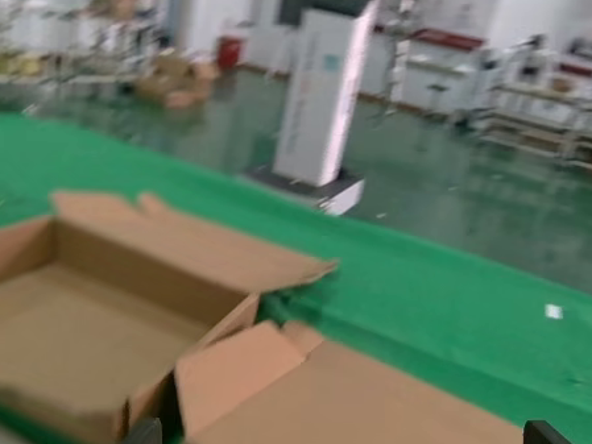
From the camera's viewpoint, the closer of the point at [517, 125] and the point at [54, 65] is the point at [54, 65].
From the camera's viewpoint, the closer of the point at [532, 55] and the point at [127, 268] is the point at [127, 268].
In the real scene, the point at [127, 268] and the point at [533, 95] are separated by 6.15 metres, point to point.
